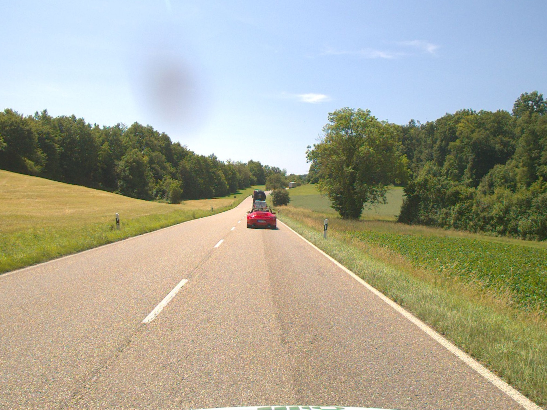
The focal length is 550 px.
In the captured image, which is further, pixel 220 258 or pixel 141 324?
pixel 220 258

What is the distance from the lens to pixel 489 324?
677 centimetres

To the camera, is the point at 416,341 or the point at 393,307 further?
the point at 393,307

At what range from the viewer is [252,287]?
33.0 feet

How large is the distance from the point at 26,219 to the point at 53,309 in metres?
16.4

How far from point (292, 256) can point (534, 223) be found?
70509 millimetres

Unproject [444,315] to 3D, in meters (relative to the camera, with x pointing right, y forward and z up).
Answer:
(2.32, 7.48, -1.42)

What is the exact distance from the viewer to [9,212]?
25.5 metres

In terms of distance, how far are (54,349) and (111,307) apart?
223cm

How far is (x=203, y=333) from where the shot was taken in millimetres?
6518

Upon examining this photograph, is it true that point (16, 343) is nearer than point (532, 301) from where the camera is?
Yes

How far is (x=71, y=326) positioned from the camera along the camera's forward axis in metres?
6.70

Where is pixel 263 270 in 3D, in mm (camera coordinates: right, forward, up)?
(-235, 12729, -1442)

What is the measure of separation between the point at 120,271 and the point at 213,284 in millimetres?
2564

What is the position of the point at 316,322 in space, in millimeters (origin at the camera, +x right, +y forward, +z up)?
(560, 7252, -1473)

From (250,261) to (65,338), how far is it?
28.8ft

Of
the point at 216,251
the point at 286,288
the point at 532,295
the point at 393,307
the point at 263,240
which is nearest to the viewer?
the point at 393,307

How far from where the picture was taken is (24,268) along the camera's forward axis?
12048 mm

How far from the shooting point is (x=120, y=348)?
5.83 m

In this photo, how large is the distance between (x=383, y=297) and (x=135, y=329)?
440 centimetres

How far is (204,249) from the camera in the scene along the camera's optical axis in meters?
18.2

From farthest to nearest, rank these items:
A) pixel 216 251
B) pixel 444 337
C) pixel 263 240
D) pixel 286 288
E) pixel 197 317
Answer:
pixel 263 240 > pixel 216 251 > pixel 286 288 > pixel 197 317 > pixel 444 337

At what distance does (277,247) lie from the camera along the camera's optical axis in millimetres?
19505
